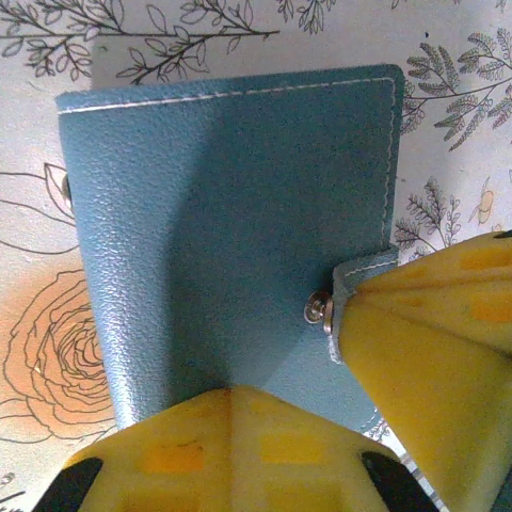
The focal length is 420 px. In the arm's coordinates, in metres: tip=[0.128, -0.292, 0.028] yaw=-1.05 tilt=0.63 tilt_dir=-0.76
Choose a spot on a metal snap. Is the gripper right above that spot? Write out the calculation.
Metal snap: pixel (316, 309)
Spot straight below the gripper: (194, 376)
Offset right in the picture ~ 0.023 m
Offset up in the picture ~ 0.019 m
Picture right, in the arm's axes = (cos(yaw), sin(yaw)) = (cos(-1.05), sin(-1.05)) = (0.498, -0.867)
Picture up, in the arm's axes = (-sin(yaw), cos(yaw)) = (0.867, 0.498)
Move = offset right * picture right + offset up * picture up = 0.023 * (0.498, -0.867) + 0.019 * (0.867, 0.498) = (0.028, -0.010) m
Goal = tip + move = (0.128, -0.292) + (0.028, -0.010) = (0.156, -0.302) m
Distance to move = sqrt(0.028**2 + (-0.010)**2) = 0.030 m
Lined up (within 0.02 m)? 0.030 >= 0.02, so no
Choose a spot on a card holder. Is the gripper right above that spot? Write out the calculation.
Card holder: pixel (230, 213)
Spot straight below the gripper: (194, 376)
Offset right in the picture ~ 0.000 m
Offset up in the picture ~ 0.044 m
Picture right, in the arm's axes = (cos(yaw), sin(yaw)) = (cos(-1.05), sin(-1.05)) = (0.498, -0.867)
Picture up, in the arm's axes = (-sin(yaw), cos(yaw)) = (0.867, 0.498)
Move = offset right * picture right + offset up * picture up = 0.000 * (0.498, -0.867) + 0.044 * (0.867, 0.498) = (0.038, 0.022) m
Goal = tip + move = (0.128, -0.292) + (0.038, 0.022) = (0.166, -0.270) m
Distance to move = sqrt(0.038**2 + 0.022**2) = 0.044 m
Lined up (within 0.02 m)? 0.044 >= 0.02, so no
